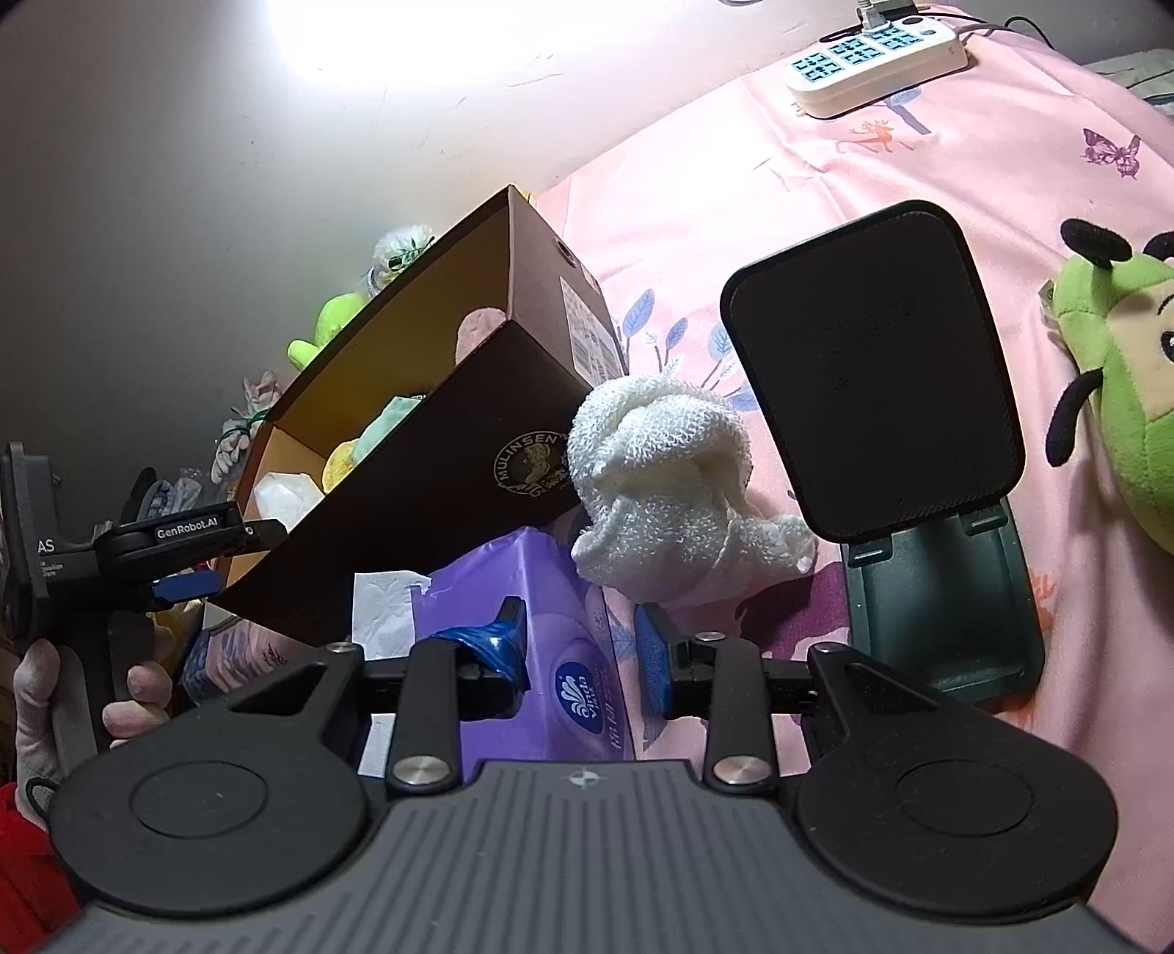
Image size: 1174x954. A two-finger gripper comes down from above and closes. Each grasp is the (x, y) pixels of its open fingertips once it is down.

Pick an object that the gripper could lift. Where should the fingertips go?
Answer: [[729, 396], [1002, 292]]

